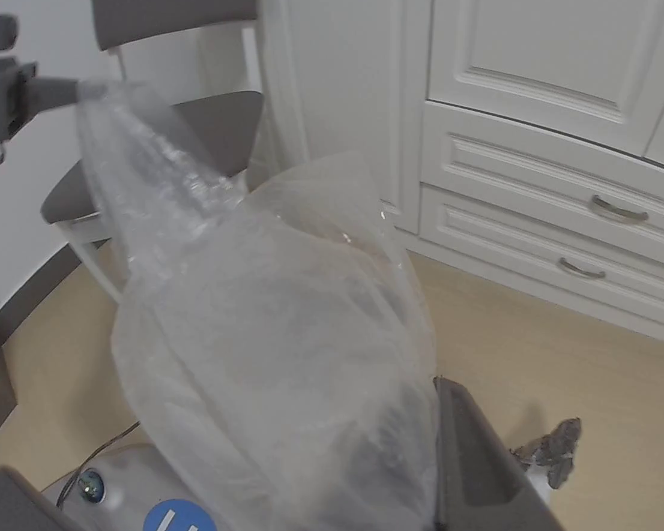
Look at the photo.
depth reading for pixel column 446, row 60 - 43.0 cm.
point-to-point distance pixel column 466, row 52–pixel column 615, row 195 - 35.8 cm.
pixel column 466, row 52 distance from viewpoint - 39.8 cm.
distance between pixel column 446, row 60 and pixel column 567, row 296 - 60.3 cm.
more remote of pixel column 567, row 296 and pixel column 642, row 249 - Pixel column 567, row 296.
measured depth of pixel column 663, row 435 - 37.9 cm.
